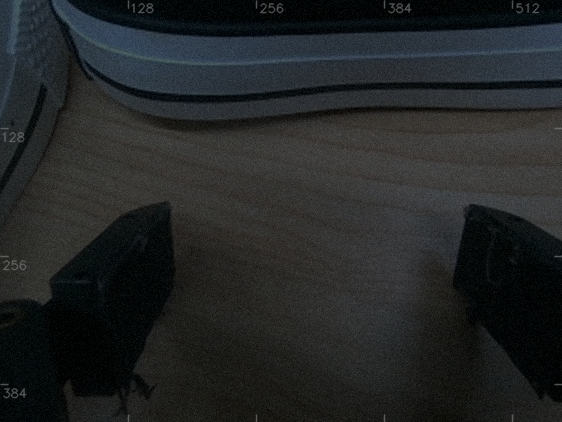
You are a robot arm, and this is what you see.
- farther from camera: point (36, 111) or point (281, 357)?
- point (36, 111)
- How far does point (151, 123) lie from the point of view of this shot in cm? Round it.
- 13 cm
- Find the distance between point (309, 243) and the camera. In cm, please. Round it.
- 11 cm
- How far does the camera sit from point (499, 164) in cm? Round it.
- 12 cm
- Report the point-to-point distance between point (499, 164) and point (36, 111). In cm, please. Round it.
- 15 cm
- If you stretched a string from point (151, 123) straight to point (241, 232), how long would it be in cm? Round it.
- 5 cm
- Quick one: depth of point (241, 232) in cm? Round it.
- 11 cm
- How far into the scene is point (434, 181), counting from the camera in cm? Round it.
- 12 cm
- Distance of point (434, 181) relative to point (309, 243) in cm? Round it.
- 4 cm
